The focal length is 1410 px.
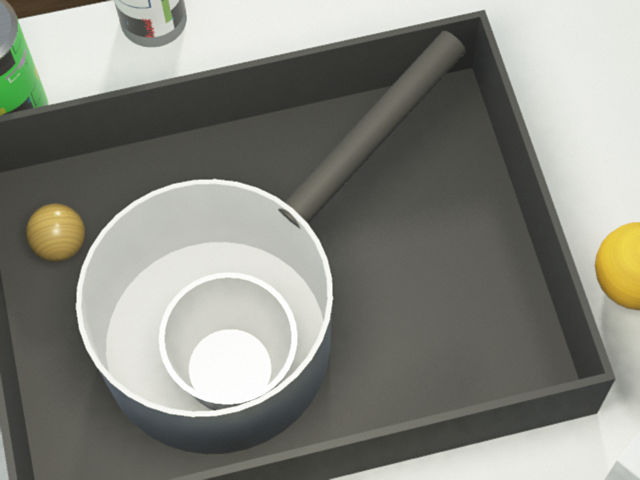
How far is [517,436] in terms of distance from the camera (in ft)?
3.25

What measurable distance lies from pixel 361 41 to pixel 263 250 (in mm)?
171

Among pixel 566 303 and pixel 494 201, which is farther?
pixel 494 201

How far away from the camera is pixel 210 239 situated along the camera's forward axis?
1.05 metres

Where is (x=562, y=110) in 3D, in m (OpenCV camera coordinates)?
(0.190, -0.101, 1.101)

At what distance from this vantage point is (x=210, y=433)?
0.94m

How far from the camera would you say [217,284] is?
3.118 feet

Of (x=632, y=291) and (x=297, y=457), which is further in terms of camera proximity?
(x=632, y=291)

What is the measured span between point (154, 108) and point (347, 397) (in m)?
0.26

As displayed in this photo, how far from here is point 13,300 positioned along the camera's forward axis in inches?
40.86

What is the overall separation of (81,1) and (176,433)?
870 millimetres

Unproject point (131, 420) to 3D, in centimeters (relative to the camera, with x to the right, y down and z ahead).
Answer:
(-13.3, 12.7, 99.3)

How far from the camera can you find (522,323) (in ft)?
3.36

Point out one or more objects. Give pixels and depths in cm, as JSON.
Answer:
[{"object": "pot", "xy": [228, 240], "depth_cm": 104.7}, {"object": "ball", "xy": [55, 232], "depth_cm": 101.6}]

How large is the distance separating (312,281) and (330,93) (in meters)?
0.17

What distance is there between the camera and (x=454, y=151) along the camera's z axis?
1084 millimetres

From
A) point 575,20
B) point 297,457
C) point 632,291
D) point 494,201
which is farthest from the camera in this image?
point 575,20

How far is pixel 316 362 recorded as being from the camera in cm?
94.0
